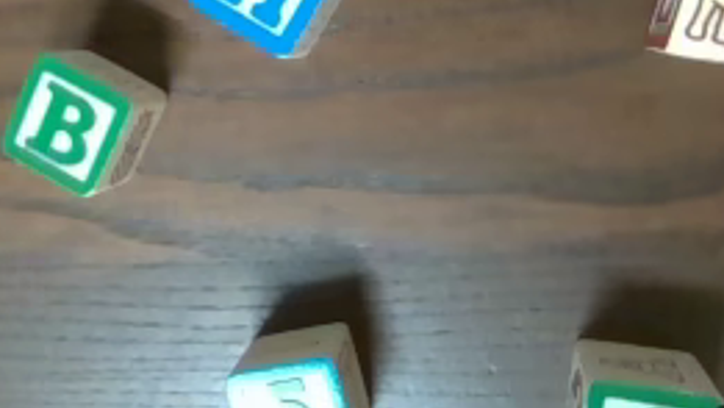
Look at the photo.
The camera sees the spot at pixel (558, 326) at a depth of 256 millimeters.
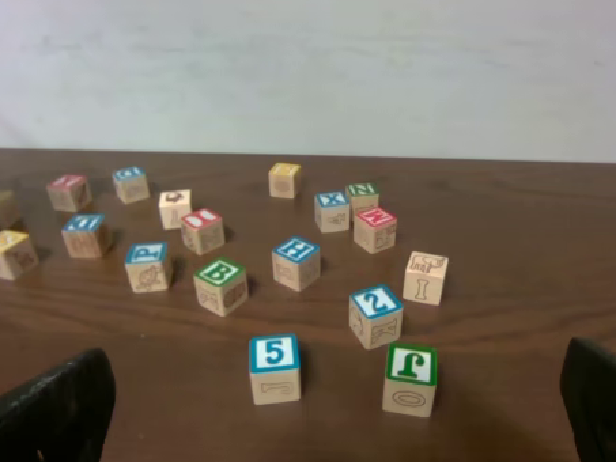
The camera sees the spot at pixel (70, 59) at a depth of 589 millimeters.
